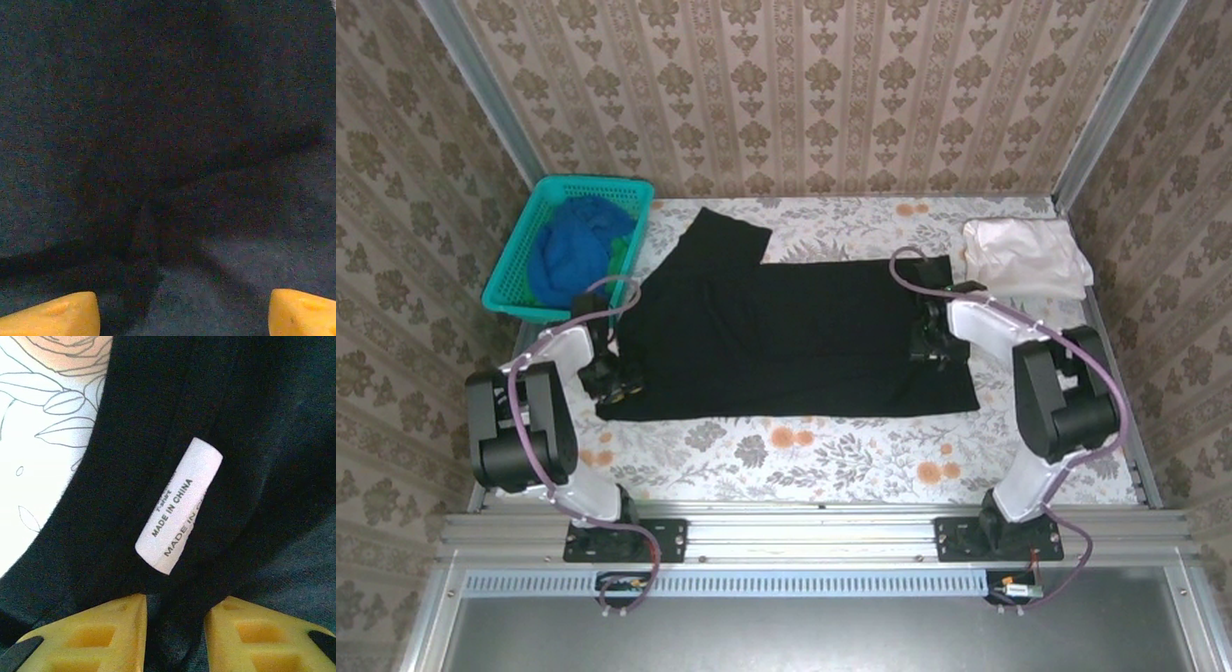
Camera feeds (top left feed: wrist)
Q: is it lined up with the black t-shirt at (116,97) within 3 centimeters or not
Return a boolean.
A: False
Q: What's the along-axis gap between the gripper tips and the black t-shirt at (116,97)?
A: ~3.5 centimeters.
